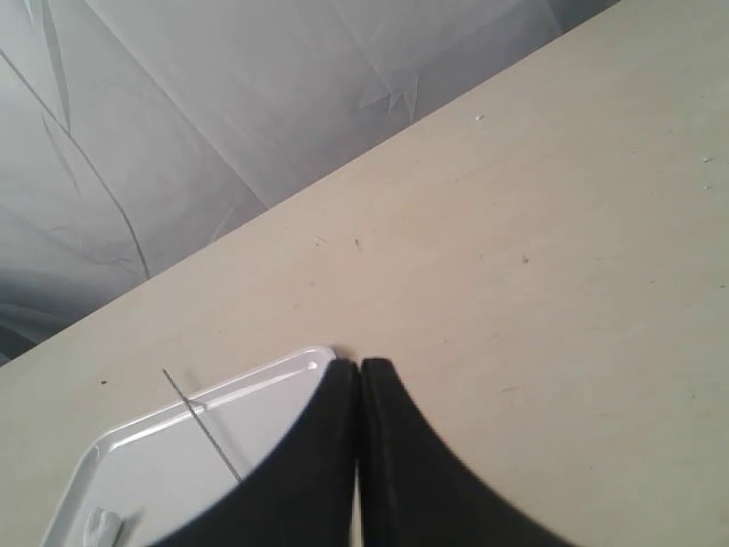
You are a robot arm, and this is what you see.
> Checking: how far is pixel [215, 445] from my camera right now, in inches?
~16.5 inches
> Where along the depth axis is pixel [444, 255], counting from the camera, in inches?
~17.7 inches
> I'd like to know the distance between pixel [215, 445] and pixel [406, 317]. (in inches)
~6.7 inches
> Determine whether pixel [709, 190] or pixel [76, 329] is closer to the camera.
Pixel [709, 190]
